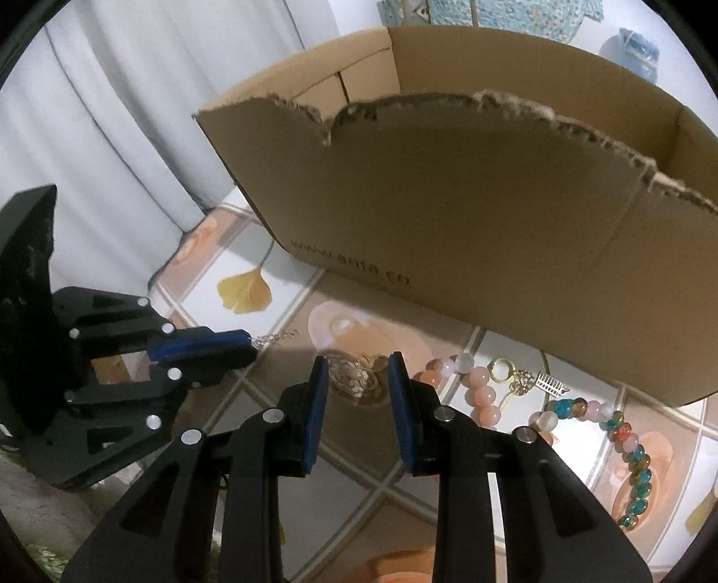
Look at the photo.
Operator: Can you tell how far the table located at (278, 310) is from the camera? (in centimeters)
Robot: 16.8 centimeters, roughly.
